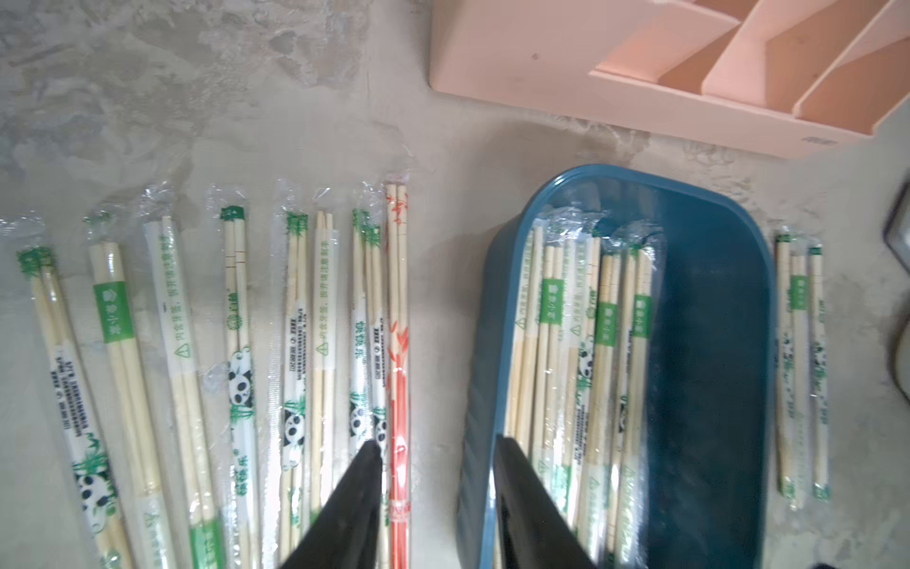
Query: If the camera stays put, does the organizer at x=782, y=78 need to go right or left to end up horizontally centred? Return JSON.
Result: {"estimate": "left"}
Query: Would moving right or moving left take the gripper toward the dark teal storage box at x=712, y=338? Return JSON.
Result: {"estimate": "right"}
Query: Moving the dark teal storage box at x=712, y=338 toward the organizer at x=782, y=78: up or down, as seen in the picture? Return JSON.
Result: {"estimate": "up"}
